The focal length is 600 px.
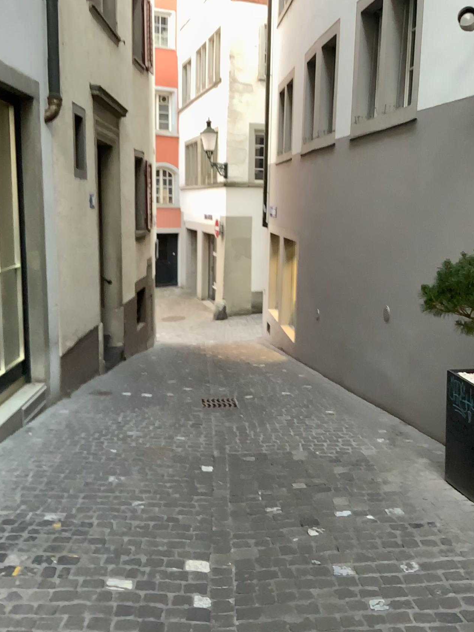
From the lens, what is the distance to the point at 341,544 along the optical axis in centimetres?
298

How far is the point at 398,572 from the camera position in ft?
8.88

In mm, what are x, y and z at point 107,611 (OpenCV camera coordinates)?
(-495, 1134, 2365)

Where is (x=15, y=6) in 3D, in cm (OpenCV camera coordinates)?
(-171, -239, 461)

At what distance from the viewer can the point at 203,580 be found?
2.64 metres

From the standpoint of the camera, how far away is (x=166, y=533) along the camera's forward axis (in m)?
3.07

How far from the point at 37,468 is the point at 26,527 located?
34.4 inches

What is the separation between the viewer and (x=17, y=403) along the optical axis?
5.05 m

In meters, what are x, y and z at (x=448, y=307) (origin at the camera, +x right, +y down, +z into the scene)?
(1.24, -0.05, 3.52)

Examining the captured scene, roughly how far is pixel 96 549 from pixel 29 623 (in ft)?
1.96

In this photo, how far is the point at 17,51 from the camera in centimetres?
470

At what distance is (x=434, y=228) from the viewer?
4661mm

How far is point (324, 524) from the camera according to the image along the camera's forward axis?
10.5 ft

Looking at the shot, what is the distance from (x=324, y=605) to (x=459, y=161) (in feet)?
10.5

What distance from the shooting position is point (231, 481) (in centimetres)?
385

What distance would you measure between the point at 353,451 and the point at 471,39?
300 centimetres
